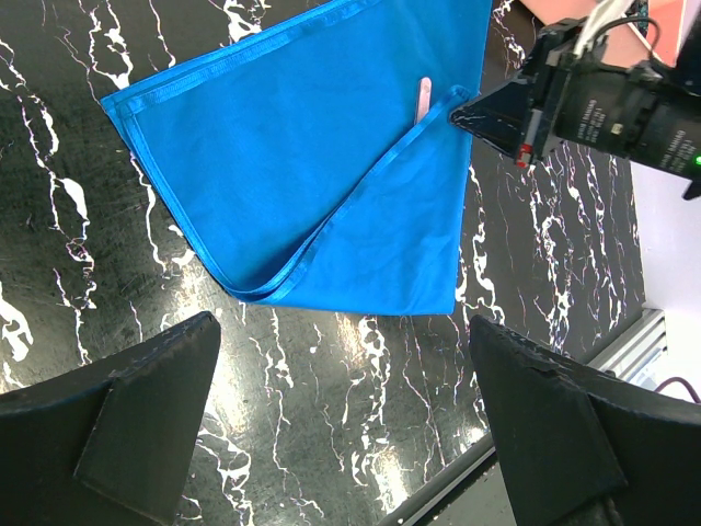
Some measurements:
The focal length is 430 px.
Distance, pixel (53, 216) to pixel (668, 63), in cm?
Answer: 73.0
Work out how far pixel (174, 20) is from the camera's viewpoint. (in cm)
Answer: 29.9
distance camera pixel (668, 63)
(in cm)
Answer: 57.2
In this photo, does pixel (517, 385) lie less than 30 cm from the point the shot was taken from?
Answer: yes
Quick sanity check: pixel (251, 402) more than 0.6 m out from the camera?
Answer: no
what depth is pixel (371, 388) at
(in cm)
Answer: 40.9
